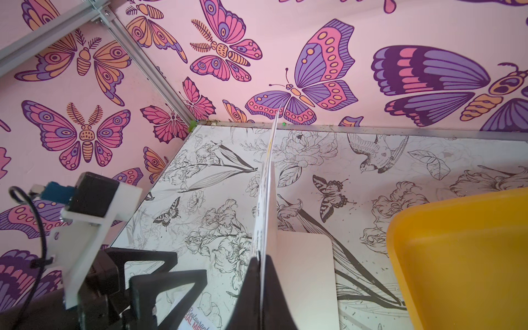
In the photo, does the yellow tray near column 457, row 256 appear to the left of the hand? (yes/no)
no
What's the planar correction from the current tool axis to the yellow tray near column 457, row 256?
26.1 cm to the right, 12.7 cm down
